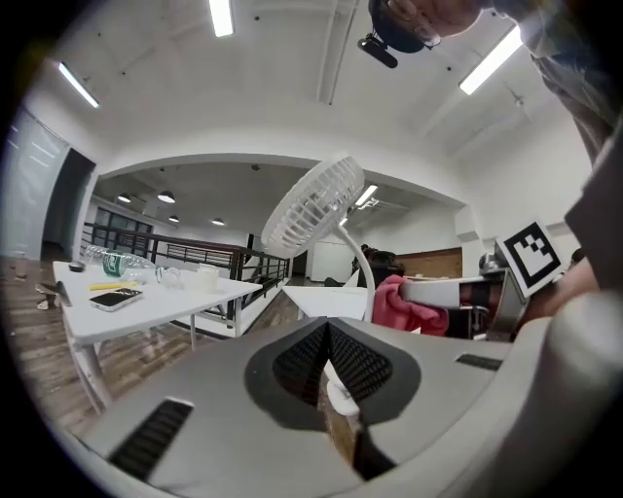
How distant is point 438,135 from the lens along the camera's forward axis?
1844 mm

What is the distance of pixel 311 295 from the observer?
67.8cm

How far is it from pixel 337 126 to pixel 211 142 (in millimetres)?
1745

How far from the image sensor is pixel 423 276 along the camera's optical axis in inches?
126.83

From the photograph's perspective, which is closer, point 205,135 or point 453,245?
point 205,135

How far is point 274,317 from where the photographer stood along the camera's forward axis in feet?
6.549

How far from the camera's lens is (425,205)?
3262 mm

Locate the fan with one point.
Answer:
[312, 204]

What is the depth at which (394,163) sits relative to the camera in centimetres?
176.3

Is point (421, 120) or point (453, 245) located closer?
point (421, 120)

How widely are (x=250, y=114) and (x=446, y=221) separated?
4156 millimetres

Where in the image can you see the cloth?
(410, 305)

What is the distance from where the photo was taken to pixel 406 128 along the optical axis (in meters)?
1.929

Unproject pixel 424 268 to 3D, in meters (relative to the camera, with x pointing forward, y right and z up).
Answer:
(3.230, 2.532, -0.661)

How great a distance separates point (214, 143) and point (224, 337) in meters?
2.326

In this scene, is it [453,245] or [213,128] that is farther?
[453,245]

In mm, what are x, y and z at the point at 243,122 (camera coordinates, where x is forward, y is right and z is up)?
(1560, -1134, 1713)

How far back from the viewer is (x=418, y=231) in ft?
11.549

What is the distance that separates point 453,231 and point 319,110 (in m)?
3.339
